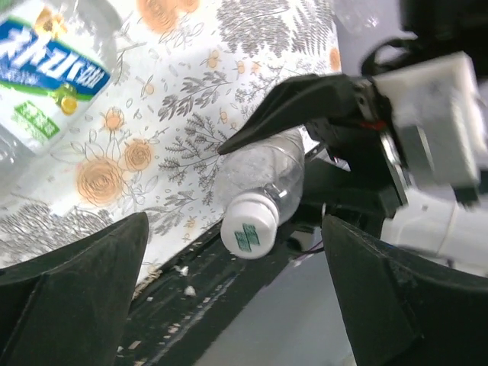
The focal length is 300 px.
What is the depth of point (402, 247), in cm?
36.1
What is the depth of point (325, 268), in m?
0.588
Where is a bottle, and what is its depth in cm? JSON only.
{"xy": [260, 178], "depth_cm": 18.4}
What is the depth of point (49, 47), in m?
0.168
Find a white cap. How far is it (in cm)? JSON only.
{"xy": [252, 217], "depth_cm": 15.5}
